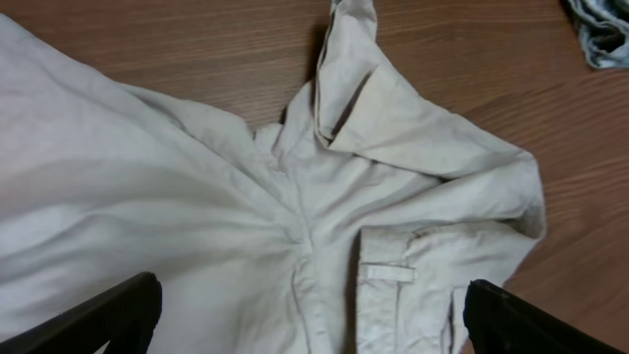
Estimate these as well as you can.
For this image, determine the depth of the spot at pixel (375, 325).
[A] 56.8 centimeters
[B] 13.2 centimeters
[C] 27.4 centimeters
[C] 27.4 centimeters
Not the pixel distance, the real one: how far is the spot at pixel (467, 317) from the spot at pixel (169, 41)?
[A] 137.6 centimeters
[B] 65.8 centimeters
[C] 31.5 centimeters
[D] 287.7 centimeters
[C] 31.5 centimeters
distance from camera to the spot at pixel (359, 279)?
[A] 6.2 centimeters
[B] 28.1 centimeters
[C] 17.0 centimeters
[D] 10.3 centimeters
[B] 28.1 centimeters
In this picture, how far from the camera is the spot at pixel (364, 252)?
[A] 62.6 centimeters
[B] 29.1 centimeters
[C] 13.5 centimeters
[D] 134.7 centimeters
[B] 29.1 centimeters
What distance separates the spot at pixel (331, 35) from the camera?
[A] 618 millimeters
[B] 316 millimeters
[B] 316 millimeters
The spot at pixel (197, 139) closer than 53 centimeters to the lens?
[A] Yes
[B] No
[A] Yes
